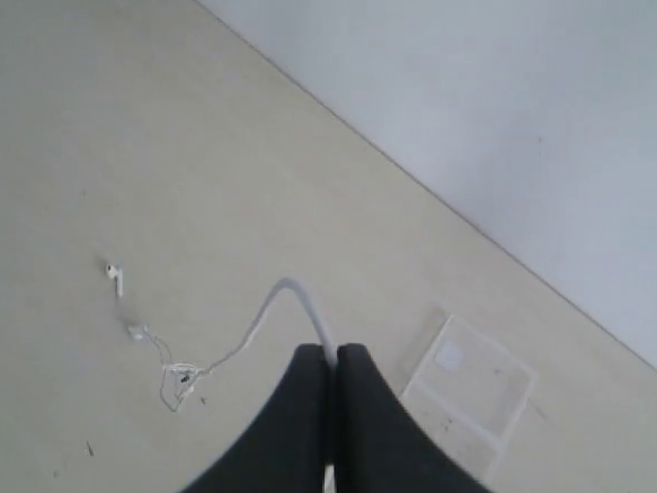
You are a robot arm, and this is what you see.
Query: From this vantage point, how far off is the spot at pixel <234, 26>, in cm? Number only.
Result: 82.2
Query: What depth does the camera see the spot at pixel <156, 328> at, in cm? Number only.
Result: 58.9
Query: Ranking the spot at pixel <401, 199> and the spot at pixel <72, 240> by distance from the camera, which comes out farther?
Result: spot at pixel <401, 199>
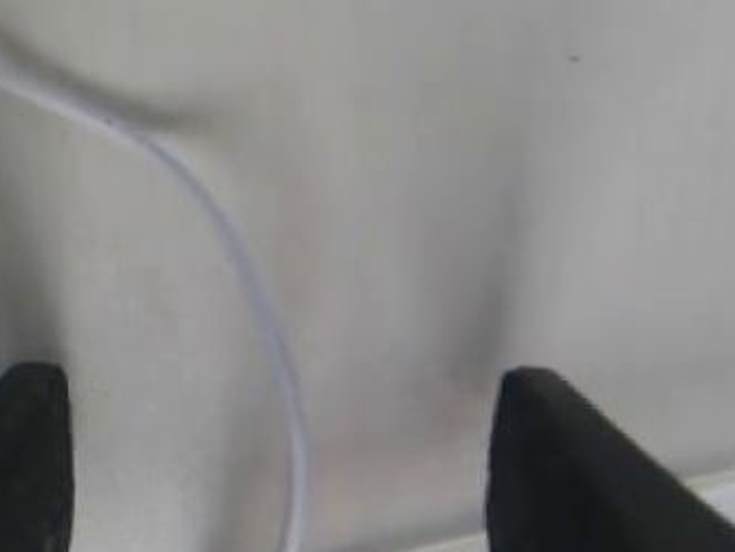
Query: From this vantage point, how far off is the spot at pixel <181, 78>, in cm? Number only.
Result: 11.1
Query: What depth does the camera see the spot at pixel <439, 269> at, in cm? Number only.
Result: 12.8
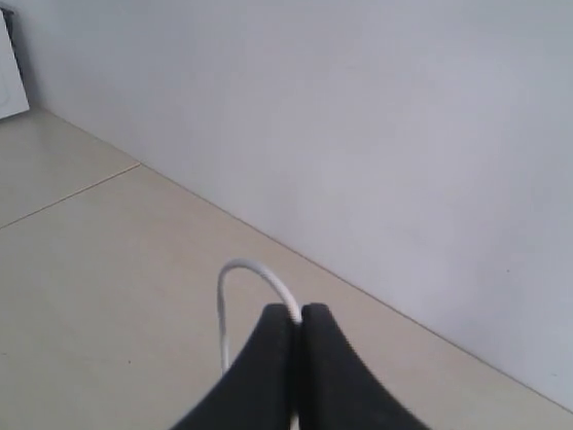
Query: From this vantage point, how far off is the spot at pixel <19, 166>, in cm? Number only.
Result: 111.5
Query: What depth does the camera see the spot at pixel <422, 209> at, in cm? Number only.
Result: 66.7
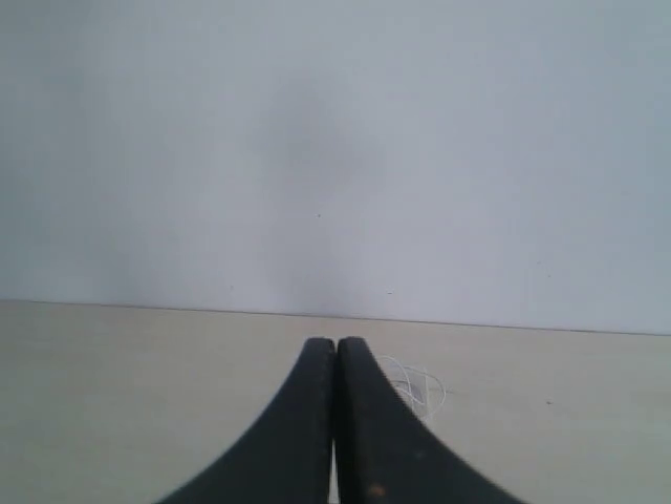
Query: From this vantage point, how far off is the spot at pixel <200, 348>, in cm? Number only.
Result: 74.0
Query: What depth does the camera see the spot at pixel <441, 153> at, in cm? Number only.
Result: 63.6
